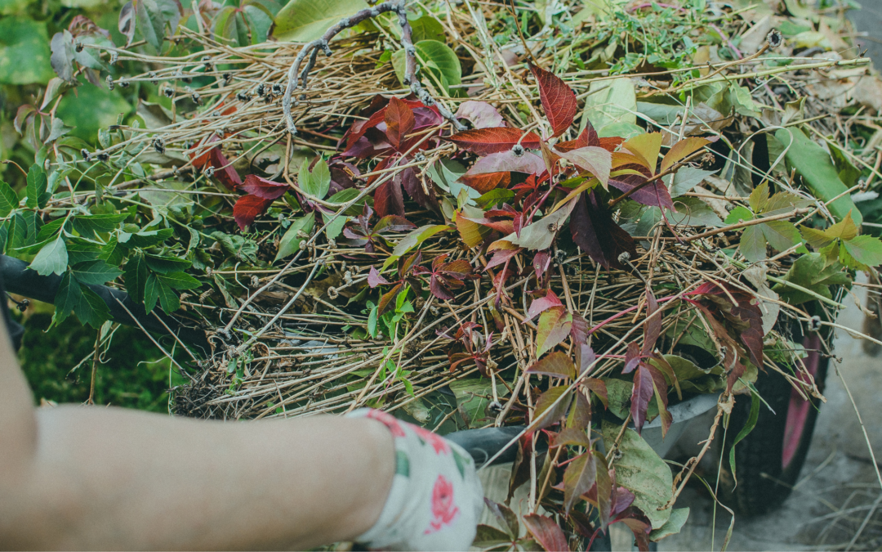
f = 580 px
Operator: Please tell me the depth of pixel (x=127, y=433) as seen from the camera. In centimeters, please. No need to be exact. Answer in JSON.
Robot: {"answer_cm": 31}
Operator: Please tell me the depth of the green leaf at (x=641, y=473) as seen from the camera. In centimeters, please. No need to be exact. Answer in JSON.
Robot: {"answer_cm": 53}
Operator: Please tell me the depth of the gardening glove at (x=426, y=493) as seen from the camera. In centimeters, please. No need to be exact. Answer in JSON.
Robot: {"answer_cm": 38}
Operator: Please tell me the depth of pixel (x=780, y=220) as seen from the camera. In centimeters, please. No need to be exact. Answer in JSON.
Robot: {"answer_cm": 51}
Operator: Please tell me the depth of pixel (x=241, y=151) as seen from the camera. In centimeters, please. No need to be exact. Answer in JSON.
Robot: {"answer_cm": 75}
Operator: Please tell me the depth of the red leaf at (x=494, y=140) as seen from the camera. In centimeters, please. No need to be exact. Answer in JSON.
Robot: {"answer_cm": 52}
